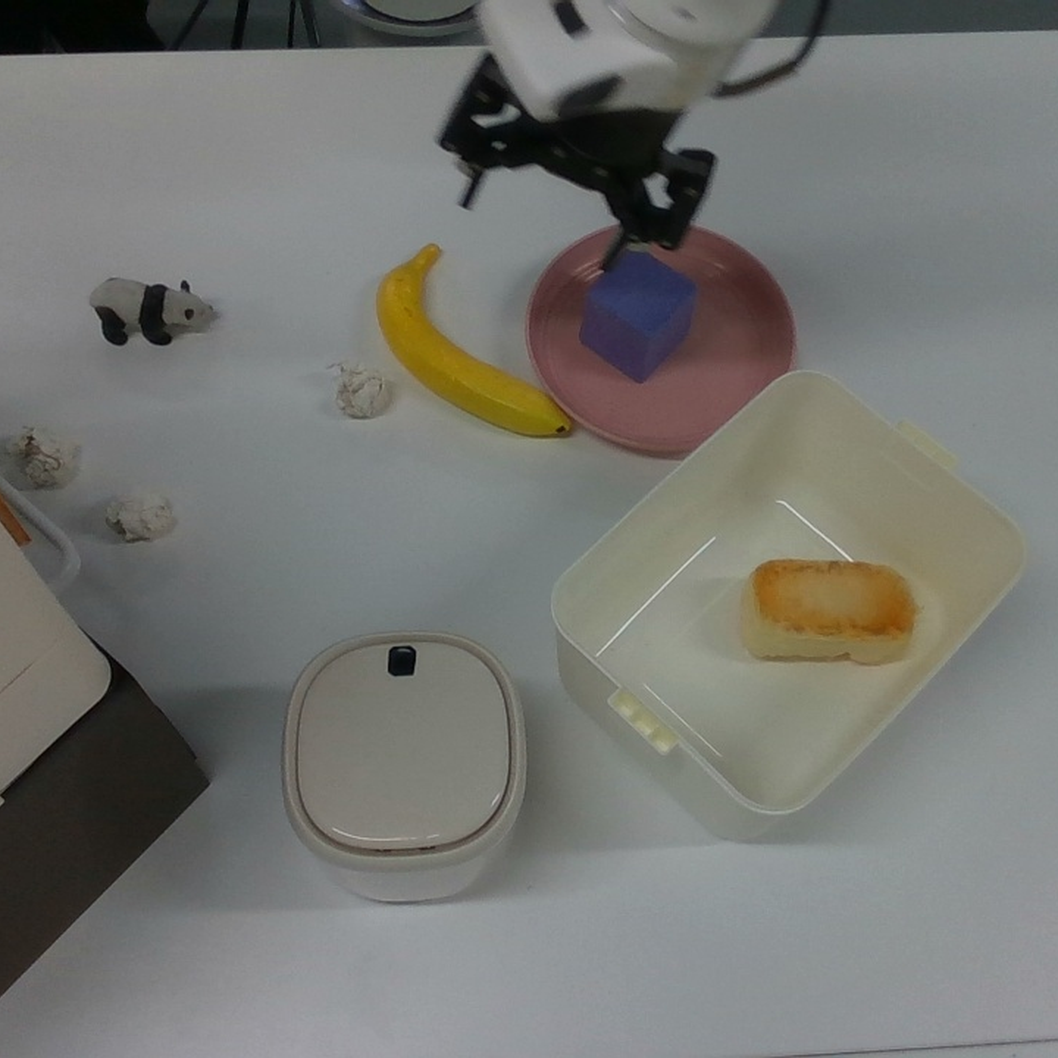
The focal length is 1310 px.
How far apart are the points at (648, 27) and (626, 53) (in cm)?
1.5
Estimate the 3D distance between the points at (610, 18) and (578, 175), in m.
0.144
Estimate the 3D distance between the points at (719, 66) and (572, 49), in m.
0.076
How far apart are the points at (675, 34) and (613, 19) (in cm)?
2.9
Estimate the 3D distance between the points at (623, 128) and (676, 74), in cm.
5.2
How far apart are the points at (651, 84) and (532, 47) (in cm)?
6.1
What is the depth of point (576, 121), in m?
0.656
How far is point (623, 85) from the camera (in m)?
0.604
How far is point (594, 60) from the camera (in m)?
0.584
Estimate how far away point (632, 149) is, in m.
0.666
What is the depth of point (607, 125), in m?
0.651
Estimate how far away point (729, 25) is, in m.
0.582
